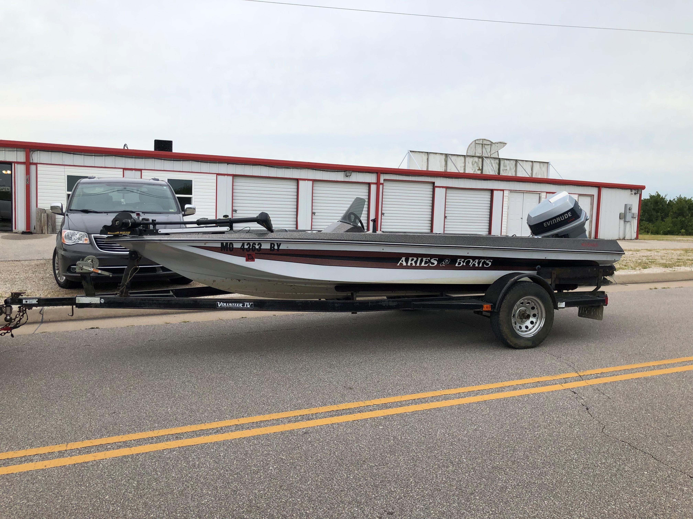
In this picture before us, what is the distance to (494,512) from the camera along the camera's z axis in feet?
8.76

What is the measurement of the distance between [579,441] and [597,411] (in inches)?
25.8

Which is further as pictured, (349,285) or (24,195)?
(24,195)

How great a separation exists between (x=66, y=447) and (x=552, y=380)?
4.04m

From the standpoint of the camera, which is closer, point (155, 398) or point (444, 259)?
point (155, 398)

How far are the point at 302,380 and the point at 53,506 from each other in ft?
7.52

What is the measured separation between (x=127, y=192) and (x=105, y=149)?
10241 millimetres

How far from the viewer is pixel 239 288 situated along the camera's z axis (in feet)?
17.6

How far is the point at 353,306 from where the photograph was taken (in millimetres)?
5367

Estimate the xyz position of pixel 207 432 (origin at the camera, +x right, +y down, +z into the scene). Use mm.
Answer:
(-975, 1215, 3549)

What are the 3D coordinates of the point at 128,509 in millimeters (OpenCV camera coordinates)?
(-1143, 1313, 2645)

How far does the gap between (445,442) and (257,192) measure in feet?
58.1

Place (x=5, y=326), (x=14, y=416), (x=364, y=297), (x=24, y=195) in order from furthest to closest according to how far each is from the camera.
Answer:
(x=24, y=195) > (x=364, y=297) > (x=5, y=326) > (x=14, y=416)

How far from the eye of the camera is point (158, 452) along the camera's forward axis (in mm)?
3250

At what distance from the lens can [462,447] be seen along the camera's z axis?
337 cm

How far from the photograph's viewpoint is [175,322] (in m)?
7.03

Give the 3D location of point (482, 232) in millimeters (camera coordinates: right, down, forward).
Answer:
(6454, -1279, 24000)

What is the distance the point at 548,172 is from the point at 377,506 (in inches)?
1560

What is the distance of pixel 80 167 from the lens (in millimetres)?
17781

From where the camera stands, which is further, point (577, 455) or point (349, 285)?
point (349, 285)

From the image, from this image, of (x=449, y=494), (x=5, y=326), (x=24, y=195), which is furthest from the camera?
(x=24, y=195)

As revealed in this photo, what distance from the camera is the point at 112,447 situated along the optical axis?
10.8 ft

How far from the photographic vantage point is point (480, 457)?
10.6ft
